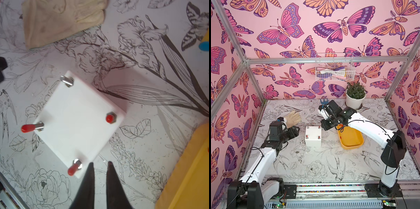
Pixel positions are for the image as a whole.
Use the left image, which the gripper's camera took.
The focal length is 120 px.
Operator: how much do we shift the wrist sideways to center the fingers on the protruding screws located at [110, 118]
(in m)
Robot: 0.01 to the right
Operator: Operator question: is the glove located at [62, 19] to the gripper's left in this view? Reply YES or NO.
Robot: YES
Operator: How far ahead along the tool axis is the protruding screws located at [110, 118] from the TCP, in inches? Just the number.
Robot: 2
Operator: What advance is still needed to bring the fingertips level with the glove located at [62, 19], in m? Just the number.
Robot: 0.30
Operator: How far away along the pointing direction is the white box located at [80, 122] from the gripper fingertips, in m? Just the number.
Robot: 0.08
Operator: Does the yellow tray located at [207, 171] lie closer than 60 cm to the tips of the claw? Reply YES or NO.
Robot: YES
